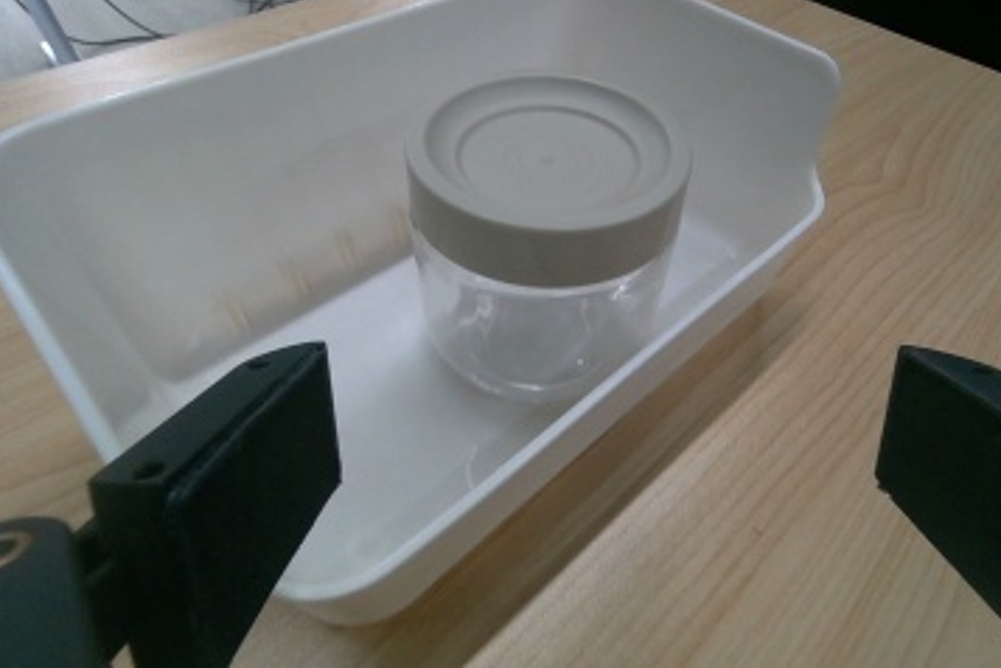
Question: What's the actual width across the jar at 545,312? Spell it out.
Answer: seven centimetres

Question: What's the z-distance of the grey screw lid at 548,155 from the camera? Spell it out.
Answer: seventeen centimetres

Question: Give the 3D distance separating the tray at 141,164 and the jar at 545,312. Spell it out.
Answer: thirteen centimetres

